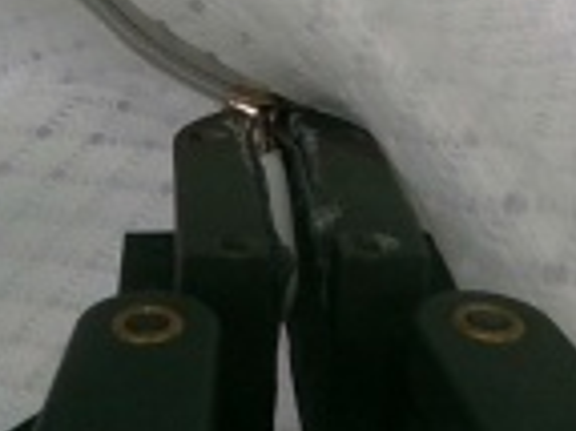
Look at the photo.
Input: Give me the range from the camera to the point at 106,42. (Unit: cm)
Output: Approximately 12.1 centimetres.
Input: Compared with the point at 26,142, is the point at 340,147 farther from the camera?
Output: Nope.
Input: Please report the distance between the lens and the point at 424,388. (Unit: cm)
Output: Approximately 7.1 centimetres.
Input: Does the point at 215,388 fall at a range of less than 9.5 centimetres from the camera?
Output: Yep.
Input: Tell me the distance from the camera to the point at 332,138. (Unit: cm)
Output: Approximately 9.4 centimetres.
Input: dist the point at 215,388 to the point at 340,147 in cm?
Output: Approximately 3.6 centimetres.
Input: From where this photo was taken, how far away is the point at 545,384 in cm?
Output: Approximately 6.6 centimetres.
